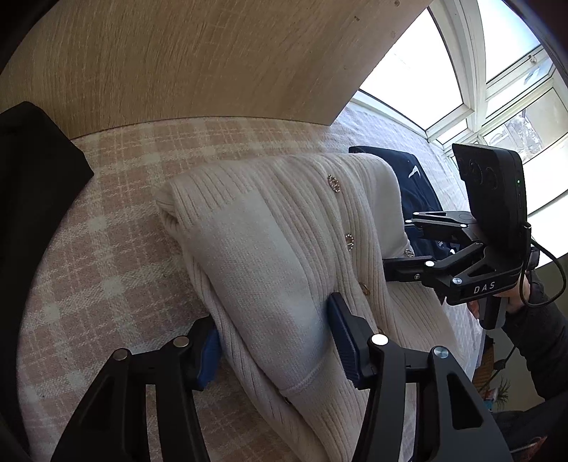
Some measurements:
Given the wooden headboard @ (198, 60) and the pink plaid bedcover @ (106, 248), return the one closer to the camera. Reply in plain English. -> Of the wooden headboard @ (198, 60) and the pink plaid bedcover @ (106, 248), the shallower in depth is the pink plaid bedcover.
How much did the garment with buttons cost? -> Can't tell from the photo.
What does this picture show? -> A cream ribbed garment with buttons lies on a checked cover beside a wooden panel, with black gripper fingers at the bottom and another black gripper device held in a hand on the right.
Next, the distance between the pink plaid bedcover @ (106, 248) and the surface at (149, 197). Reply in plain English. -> Between the pink plaid bedcover @ (106, 248) and the surface at (149, 197), the distance is 46 mm.
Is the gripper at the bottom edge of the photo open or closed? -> The gripper is open.
